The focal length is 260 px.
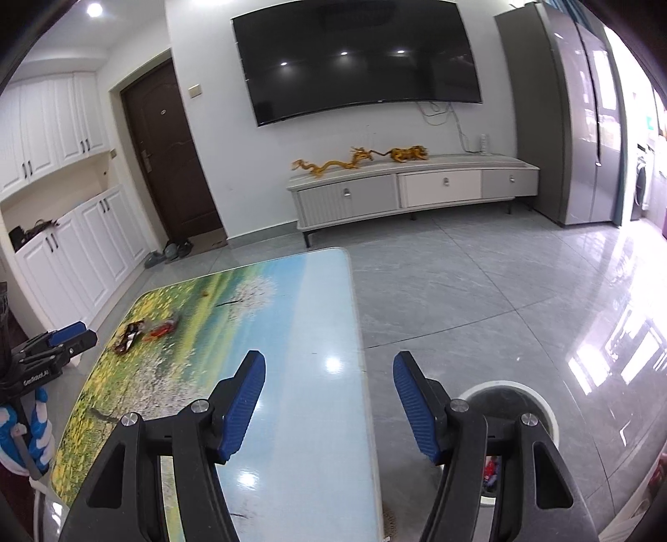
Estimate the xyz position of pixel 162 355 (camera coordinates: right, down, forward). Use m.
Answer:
(-0.292, 0.114, 0.369)

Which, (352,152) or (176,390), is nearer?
(176,390)

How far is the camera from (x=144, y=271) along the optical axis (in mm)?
2098

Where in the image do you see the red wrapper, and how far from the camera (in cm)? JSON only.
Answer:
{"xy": [161, 329], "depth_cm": 40.2}

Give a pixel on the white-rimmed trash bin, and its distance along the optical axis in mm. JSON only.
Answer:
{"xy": [513, 396], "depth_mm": 378}

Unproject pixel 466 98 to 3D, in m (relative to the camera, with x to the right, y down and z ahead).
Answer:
(0.943, -1.320, 1.199)

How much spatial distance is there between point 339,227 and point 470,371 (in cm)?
132.5

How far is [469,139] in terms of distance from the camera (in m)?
1.434

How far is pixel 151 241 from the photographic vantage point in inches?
85.29

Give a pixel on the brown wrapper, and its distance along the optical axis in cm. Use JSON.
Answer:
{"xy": [129, 334], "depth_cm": 40.7}

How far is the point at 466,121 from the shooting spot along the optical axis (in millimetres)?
1354

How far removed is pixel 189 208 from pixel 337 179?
1.715 metres

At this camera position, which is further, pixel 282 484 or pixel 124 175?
pixel 124 175

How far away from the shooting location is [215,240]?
2122mm

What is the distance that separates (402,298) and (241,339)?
0.816 meters

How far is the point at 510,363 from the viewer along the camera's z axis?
2.215 feet

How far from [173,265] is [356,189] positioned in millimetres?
1688

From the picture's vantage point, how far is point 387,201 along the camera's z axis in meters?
1.451

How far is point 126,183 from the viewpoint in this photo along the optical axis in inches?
69.67

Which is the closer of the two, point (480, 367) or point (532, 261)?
point (480, 367)
